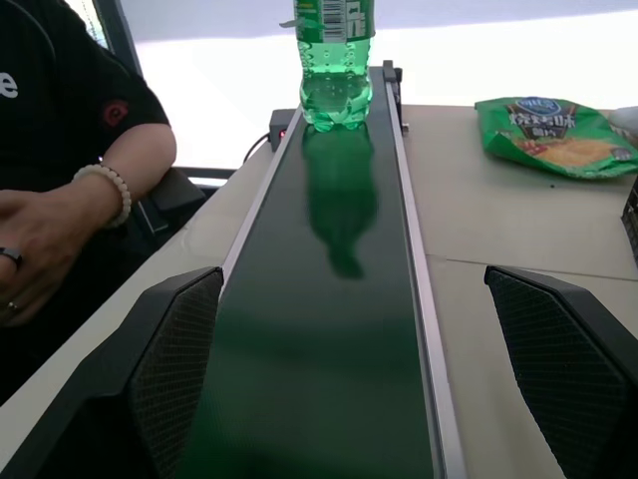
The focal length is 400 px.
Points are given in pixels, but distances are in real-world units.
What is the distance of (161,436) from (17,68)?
591 millimetres

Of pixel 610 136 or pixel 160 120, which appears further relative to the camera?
pixel 160 120

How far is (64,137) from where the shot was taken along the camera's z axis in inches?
21.52

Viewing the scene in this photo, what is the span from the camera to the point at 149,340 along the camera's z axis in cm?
6.4

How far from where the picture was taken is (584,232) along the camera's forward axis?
0.31 metres

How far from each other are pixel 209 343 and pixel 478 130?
18.73 inches

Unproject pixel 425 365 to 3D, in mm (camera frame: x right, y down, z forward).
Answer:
(36, 42, 132)

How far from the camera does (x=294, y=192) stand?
248mm

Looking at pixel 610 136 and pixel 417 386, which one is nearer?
pixel 417 386

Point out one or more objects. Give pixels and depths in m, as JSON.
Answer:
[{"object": "bottle", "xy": [334, 60], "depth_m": 0.315}, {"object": "green chip bag", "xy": [542, 126], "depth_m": 0.426}]

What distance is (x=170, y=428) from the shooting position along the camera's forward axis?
0.07 meters

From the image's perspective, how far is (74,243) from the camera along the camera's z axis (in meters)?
0.40

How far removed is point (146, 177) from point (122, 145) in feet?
0.19

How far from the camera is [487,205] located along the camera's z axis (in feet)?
1.15

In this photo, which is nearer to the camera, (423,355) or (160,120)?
(423,355)

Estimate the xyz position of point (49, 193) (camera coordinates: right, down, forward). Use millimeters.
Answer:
(-276, -49, 399)

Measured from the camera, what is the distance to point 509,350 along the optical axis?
9.4 centimetres
